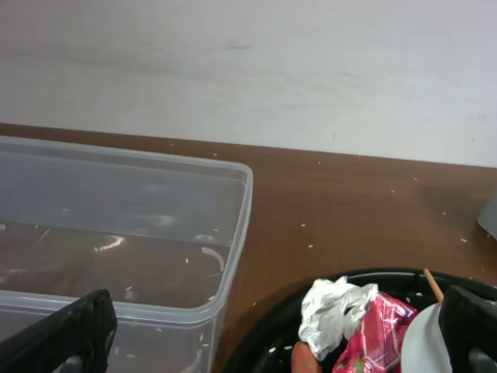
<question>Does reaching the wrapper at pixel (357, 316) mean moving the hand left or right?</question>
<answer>Easy: right.</answer>
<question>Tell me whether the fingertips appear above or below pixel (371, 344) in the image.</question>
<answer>In the image, the fingertips are above pixel (371, 344).</answer>
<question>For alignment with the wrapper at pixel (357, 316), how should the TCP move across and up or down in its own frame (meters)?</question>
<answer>The gripper should go 0.064m to the right and 0.145m down.</answer>
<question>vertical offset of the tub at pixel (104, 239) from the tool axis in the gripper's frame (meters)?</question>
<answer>The gripper's vertical error to the tub at pixel (104, 239), expressed in its own frame, is 0.140m down.</answer>
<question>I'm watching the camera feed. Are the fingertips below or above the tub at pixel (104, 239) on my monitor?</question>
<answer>In the frame, the fingertips are below the tub at pixel (104, 239).</answer>
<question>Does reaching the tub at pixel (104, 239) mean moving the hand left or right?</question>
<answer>Easy: left.</answer>
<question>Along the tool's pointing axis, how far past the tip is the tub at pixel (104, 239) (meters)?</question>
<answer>Approx. 0.231m.</answer>
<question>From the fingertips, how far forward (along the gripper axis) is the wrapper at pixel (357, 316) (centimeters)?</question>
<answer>Approximately 13.1cm.</answer>
